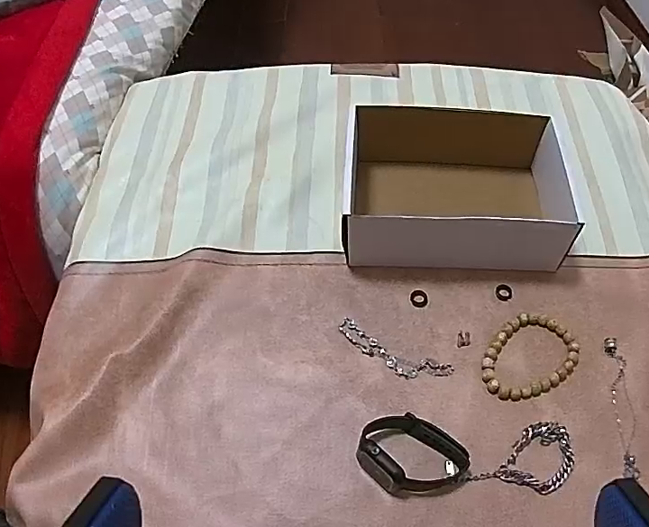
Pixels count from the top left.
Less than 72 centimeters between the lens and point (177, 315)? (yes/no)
Yes
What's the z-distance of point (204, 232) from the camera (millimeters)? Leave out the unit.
472
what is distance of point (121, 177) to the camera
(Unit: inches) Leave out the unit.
20.4
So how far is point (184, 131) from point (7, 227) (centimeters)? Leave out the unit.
21.0
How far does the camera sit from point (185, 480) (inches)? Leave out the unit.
14.2
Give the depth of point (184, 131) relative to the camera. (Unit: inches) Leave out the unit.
21.5
